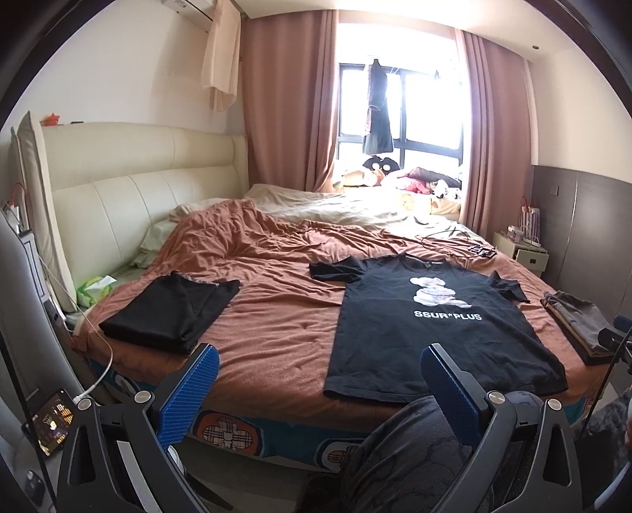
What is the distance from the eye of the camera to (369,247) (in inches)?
43.00

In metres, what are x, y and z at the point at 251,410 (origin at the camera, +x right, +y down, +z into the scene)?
(-0.123, 0.254, 0.393)

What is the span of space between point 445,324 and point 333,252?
0.603 m

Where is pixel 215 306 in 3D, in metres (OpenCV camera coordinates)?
(-0.275, 0.085, 0.610)

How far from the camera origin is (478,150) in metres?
1.582

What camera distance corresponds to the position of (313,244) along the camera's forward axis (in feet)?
3.578

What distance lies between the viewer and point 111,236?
69.0 cm

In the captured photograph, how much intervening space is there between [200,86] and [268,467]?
7.672 ft

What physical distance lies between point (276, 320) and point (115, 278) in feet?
2.533

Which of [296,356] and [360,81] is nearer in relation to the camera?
[296,356]

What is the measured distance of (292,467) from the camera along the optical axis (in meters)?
0.530

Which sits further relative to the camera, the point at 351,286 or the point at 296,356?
the point at 351,286

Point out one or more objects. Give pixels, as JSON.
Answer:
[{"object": "small black phone", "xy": [51, 420]}]

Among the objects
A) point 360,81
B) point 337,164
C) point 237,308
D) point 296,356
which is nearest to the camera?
point 296,356

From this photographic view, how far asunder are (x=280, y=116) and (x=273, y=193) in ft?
2.572

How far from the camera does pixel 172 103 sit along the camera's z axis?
1.099 m

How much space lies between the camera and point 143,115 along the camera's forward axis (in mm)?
883

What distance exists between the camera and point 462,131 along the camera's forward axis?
234.2 centimetres
